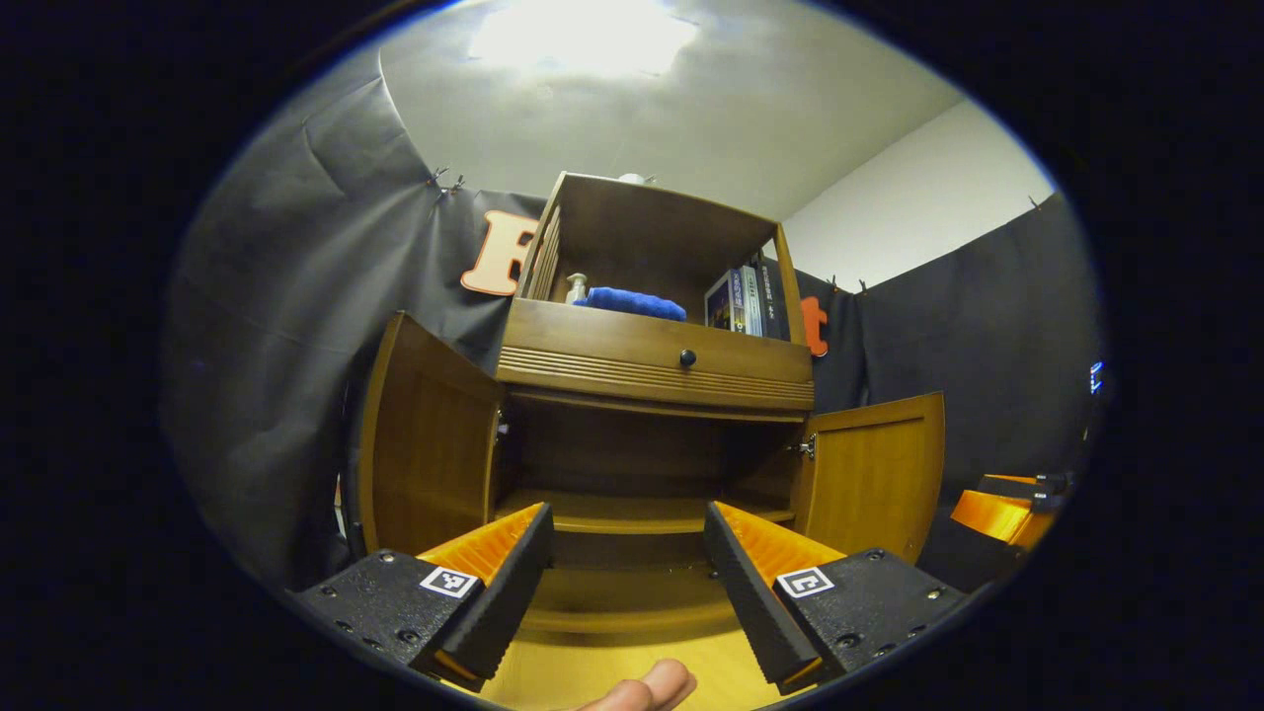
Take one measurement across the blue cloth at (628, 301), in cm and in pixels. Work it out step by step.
Physical size ≈ 16.9 cm
Opposite edges: (588, 295), (684, 310)
Size in pixels = √((684 - 588)² + (310 - 295)²) = 97 px
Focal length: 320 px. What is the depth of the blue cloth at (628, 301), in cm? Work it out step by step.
Depth = focal length × physical size / size in pixels = 320 × 16.9 / 97 = 55.8 cm
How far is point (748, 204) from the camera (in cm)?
202.4
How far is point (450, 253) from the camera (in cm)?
77.8
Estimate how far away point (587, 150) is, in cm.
164.5
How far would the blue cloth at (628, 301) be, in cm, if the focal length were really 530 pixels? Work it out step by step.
Depth = focal length × physical size / size in pixels = 530 × 16.9 / 97 = 92.3 cm
